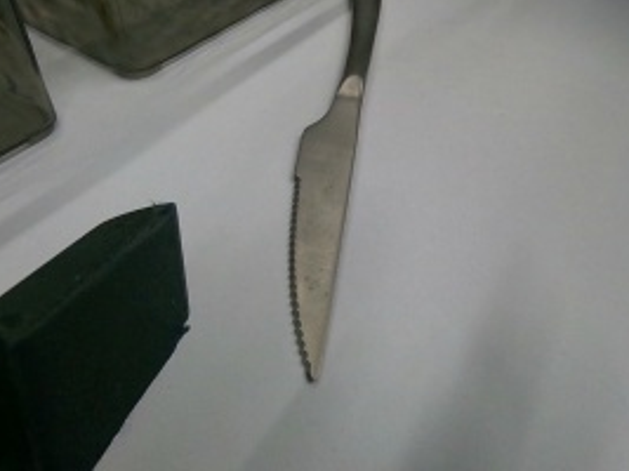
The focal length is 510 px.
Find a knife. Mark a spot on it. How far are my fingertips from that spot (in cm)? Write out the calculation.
Where the fingertips would meet: pixel (430, 222), depth ≈ 11.4 cm
Knife: pixel (323, 213), depth ≈ 17.1 cm
Forward = object depth - fingertip depth = 17.1 - 11.4 = 5.7 cm
Right of the fingertips ≈ -3.0 cm
Down from the fingertips ≈ 0.1 cm
Total distance = √(forward² + right² + down²) = √(5.7² + (-3.0)² + 0.1²) = 6.4 cm
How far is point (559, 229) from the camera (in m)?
0.18
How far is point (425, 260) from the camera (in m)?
0.17
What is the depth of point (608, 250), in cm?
18.2
